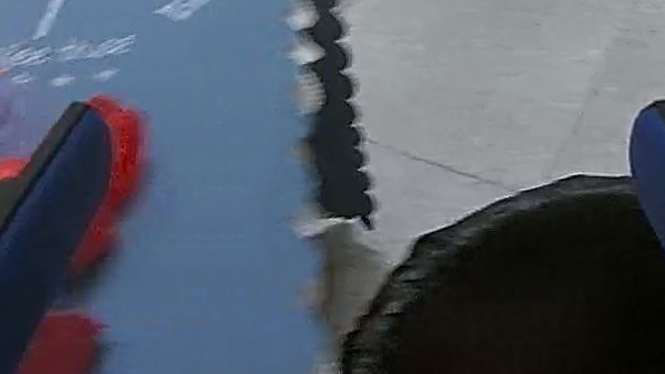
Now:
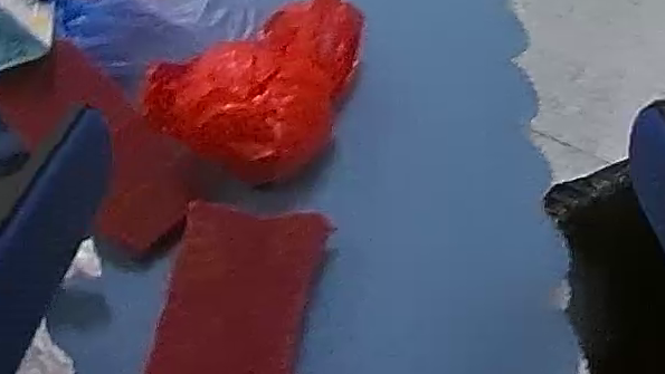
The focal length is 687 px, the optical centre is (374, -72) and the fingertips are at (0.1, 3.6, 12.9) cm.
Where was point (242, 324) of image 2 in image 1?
out of view
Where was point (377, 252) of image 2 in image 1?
[155, 346]
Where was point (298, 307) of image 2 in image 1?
out of view
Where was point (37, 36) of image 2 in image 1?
out of view
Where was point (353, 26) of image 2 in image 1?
[132, 129]
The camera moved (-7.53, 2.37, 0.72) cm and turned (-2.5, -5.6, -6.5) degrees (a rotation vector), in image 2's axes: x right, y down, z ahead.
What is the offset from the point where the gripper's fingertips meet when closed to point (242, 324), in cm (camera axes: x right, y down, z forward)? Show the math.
Same point in image 1: out of view, so can't triangulate
Depth by eye ≈ 17.1 cm
Right of the camera ≈ -3.8 cm
Down from the camera ≈ 11.4 cm
From the fingertips = (right, down, depth) − fingertips = (-3.8, 11.4, 17.1) − (0.1, 3.6, 12.9) = (-3.9, 7.8, 4.2) cm
Between the fingers? no
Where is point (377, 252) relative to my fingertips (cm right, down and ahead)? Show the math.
Same point in image 1: (155, 346)
Lens distortion: too large to triangulate
Depth by eye ≈ 20.6 cm
Right of the camera ≈ 0.1 cm
Down from the camera ≈ 10.6 cm
From the fingertips = (right, down, depth) − fingertips = (0.1, 10.6, 20.6) − (0.1, 3.6, 12.9) = (0.0, 7.0, 7.7) cm
Between the fingers? no
